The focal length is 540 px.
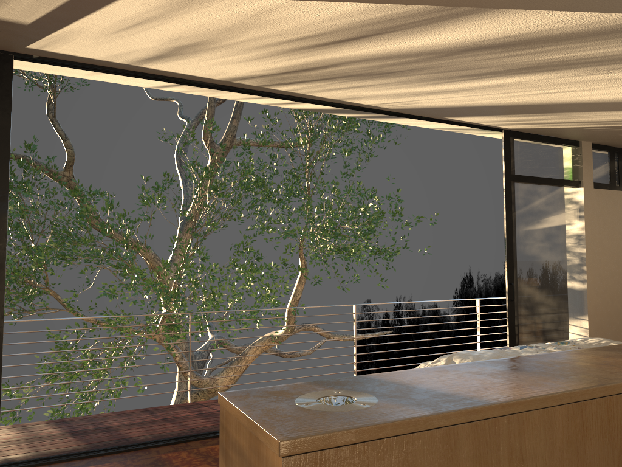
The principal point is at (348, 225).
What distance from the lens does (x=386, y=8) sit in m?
2.01

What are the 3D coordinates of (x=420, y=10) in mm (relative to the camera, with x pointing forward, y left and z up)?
(2001, -267, 802)

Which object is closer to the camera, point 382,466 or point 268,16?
point 382,466

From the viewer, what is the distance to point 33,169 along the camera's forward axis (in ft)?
27.1

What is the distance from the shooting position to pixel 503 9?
1.93 meters

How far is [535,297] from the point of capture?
17.3ft

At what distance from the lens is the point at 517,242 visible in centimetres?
519

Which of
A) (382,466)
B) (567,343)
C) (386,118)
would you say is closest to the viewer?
(382,466)

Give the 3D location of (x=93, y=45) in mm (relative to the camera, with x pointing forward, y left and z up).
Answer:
(2962, 1408, 990)

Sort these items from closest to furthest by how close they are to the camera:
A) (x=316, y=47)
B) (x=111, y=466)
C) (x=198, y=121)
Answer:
(x=316, y=47), (x=111, y=466), (x=198, y=121)

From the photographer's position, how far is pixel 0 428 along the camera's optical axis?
3899 millimetres

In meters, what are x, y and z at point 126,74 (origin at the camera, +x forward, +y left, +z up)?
(3.65, 1.51, 1.03)

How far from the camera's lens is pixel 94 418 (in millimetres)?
4165

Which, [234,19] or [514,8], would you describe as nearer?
[514,8]

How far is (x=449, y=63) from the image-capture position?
9.11ft

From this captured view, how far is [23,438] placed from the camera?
3.68 metres

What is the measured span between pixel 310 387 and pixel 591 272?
531cm

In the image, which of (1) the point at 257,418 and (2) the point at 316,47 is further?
(2) the point at 316,47

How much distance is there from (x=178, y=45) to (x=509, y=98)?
6.97ft

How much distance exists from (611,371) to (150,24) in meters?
2.32

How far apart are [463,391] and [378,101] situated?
340 centimetres

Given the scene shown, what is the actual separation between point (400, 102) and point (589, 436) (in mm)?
3375

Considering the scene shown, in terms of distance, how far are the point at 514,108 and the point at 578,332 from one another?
274 centimetres
